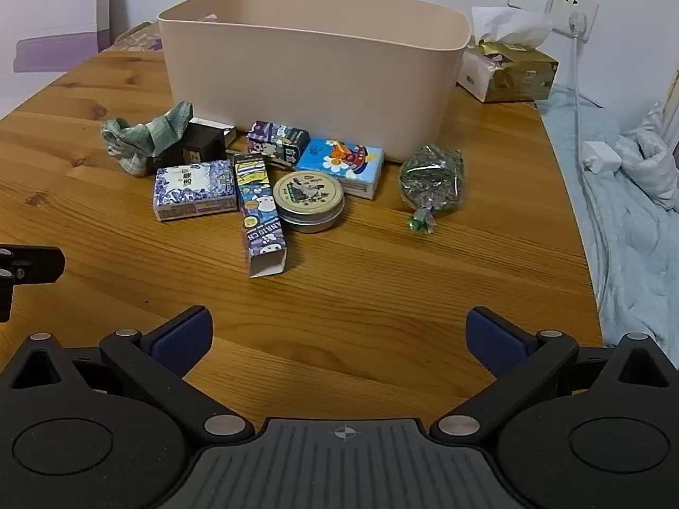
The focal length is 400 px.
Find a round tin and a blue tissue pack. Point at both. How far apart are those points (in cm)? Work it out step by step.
Round tin: at (310, 198), depth ≈ 28.5 cm
Blue tissue pack: at (343, 166), depth ≈ 31.5 cm
Offset in the image plane ≈ 3.6 cm
Depth offset = 31.5 − 28.5 = 3.0 cm
Total distance = √(offset in the image plane² + depth offset²) = √(3.6² + 3.0²) = 4.7 cm
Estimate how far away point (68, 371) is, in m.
0.06
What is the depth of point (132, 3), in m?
0.70
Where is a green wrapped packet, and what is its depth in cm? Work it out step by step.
Location: (433, 179)
Opposite edges: (399, 185), (461, 193)
Size in the image = √((461 − 399)² + (193 − 185)²) = 63 px
True size ≈ 5.2 cm
Distance from the camera = focal length × true size / size in the image = 400 × 5.2 / 63 = 33.0 cm
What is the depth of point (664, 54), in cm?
52.8
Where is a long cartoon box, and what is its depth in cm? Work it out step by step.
Location: (258, 211)
Opposite edges: (242, 217), (278, 212)
Size in the image = √((278 − 242)² + (217 − 212)²) = 36 px
True size ≈ 2.5 cm
Distance from the camera = focal length × true size / size in the image = 400 × 2.5 / 36 = 27.8 cm
